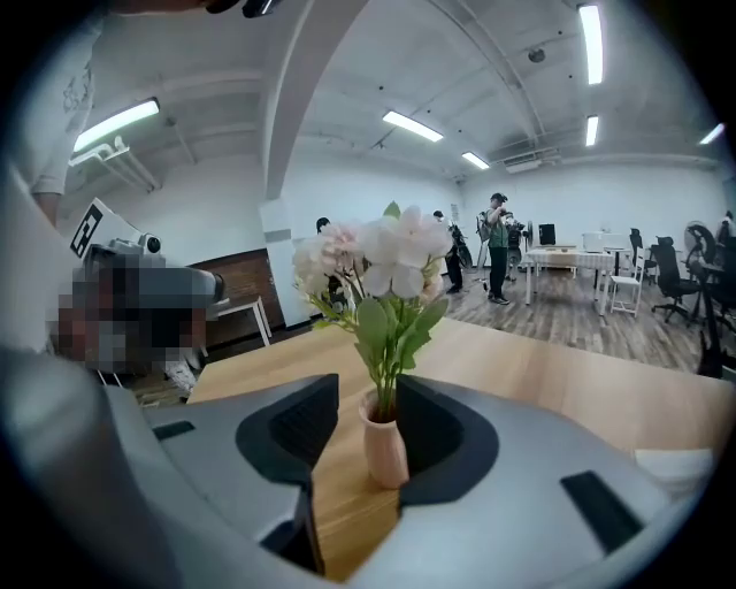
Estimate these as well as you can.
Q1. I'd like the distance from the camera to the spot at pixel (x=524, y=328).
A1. It's about 149.8 cm away.

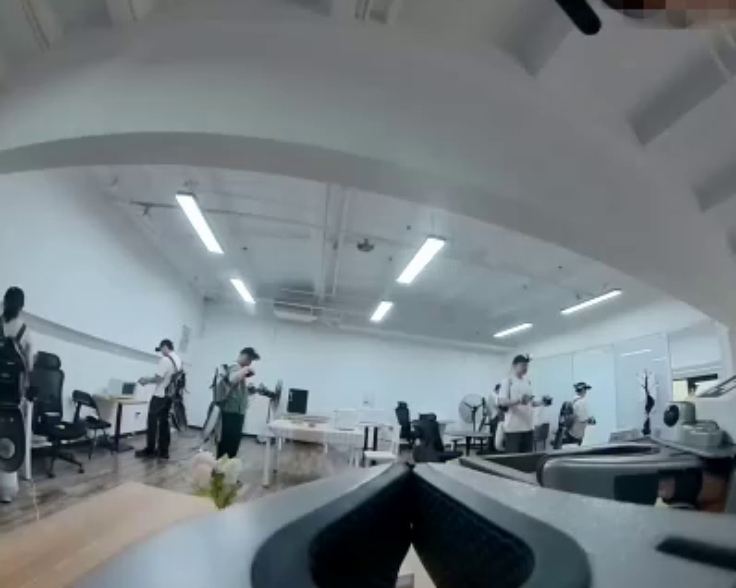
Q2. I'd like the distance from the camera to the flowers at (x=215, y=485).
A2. It's about 55.7 cm away.

